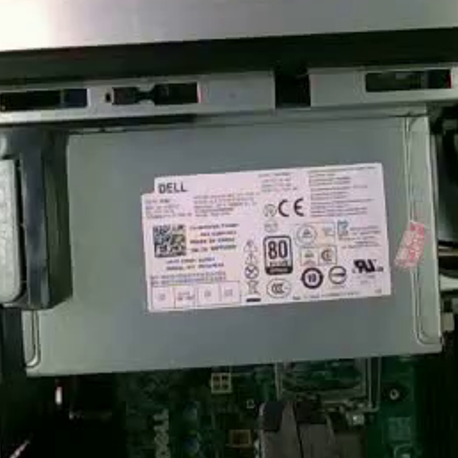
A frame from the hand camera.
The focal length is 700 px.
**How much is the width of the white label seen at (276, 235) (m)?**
0.043 metres wide.

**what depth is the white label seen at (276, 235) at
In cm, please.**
Roughly 22.4 centimetres from the viewpoint.

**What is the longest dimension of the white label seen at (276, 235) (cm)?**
I make the white label seen at (276, 235) about 7.7 centimetres.

